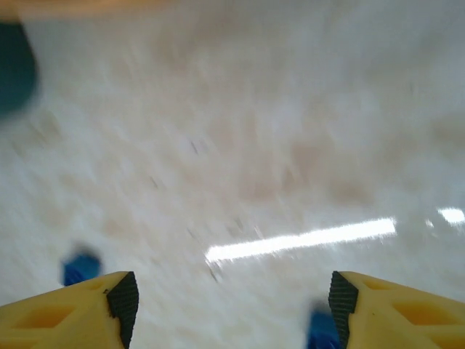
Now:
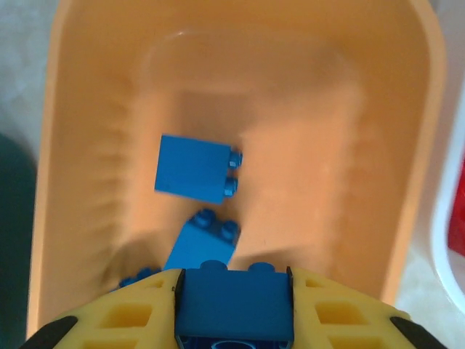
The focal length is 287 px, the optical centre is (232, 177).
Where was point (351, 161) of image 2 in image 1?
out of view
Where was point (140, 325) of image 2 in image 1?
on the gripper
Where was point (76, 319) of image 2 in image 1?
on the gripper
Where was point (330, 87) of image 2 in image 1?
out of view
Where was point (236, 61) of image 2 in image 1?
out of view
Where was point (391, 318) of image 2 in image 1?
on the gripper
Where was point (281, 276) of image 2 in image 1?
on the gripper
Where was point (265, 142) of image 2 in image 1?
out of view
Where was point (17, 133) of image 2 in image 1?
out of view
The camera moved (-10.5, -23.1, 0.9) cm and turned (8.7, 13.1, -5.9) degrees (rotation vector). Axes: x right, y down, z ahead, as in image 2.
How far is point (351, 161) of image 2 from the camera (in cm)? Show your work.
Match in image 1: out of view, so can't triangulate
Depth by eye ≈ 17.0 cm
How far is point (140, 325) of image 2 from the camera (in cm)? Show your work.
Match in image 1: it moves with the camera, so can't triangulate
Depth by eye ≈ 6.4 cm
